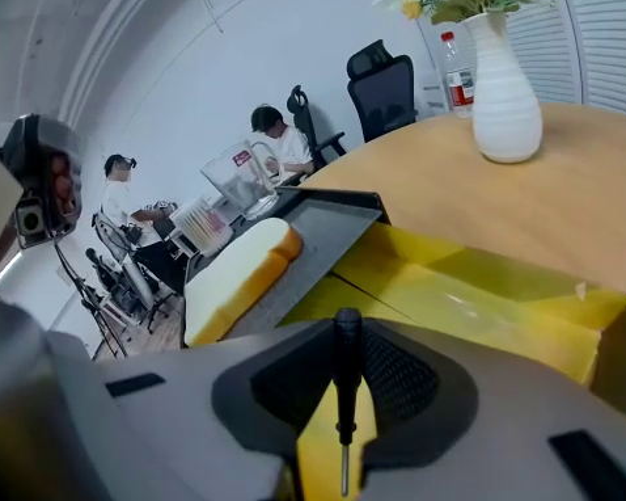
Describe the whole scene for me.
A gripper with dark jaws is in the foreground, with a thin black-handled tool between them. Beyond it are an open yellow container, a dark tray with a bread slice and a clear pitcher, and a wooden table with a white vase of flowers and a bottle. Two people in white shirts and some office chairs are in the background.
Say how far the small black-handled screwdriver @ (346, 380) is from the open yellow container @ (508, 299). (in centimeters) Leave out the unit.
12.4
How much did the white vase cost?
Can't tell from a photo.
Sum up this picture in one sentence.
A gripper's wrist camera view shows a slim black tool with a metal tip at the jaws, with a yellow container, a slice of bread on a dark tray and a wooden table beyond.
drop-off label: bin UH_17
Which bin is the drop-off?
bin UH_17
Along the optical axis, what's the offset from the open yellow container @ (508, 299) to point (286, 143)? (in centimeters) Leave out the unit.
124.5
